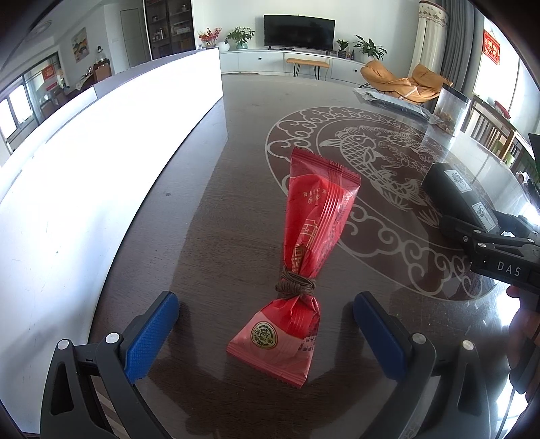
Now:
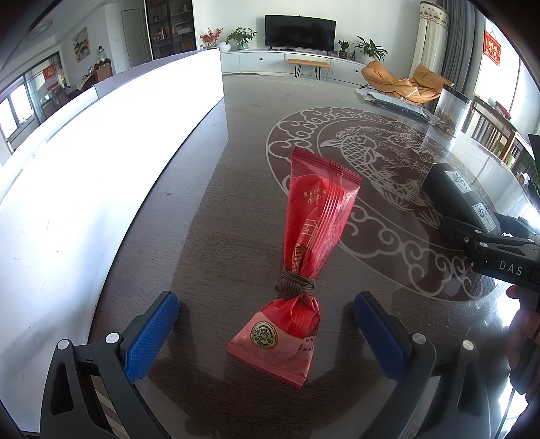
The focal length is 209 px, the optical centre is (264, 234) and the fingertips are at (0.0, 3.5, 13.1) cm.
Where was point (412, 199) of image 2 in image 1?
[412, 198]
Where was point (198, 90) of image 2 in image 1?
[197, 90]
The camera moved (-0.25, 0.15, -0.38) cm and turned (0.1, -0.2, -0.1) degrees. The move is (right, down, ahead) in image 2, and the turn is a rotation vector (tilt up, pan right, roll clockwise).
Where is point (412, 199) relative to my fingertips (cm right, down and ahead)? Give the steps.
Match in image 1: (412, 198)
Lens distortion: too large to triangulate
Depth ≈ 16.7 cm
Right of the camera ≈ 14.7 cm
Down from the camera ≈ -3.5 cm
Offset = (right, down, depth) - fingertips = (14.7, -3.5, 16.7) - (0.0, 3.5, 13.1) = (14.7, -7.0, 3.6) cm
Between the fingers? no
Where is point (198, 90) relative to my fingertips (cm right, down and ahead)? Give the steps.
Match in image 1: (197, 90)
Lens distortion: too large to triangulate
Depth ≈ 22.2 cm
Right of the camera ≈ -8.9 cm
Down from the camera ≈ -19.4 cm
Offset = (right, down, depth) - fingertips = (-8.9, -19.4, 22.2) - (0.0, 3.5, 13.1) = (-8.9, -22.9, 9.1) cm
Between the fingers? no
